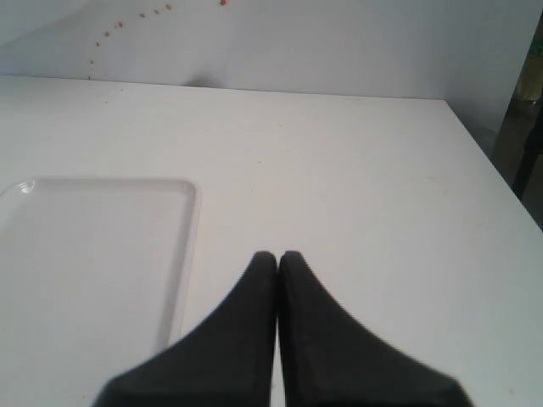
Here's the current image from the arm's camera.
Input: Work out how far the spot at <155, 268> is from the camera's viewpoint. Measure in centimetres. Just the number.
Output: 36.9
Input: Work out how far the spot at <335, 108> is from the camera's viewpoint. Measure in centimetres. Just the number.
Output: 68.5
Input: Work out how far the spot at <16, 16> is from the camera's viewpoint. Measure in centimetres. Just the number.
Output: 66.7
Input: Work out how far the spot at <522, 354> is from the camera's viewpoint. Measure in centimetres. Just the number.
Output: 31.5
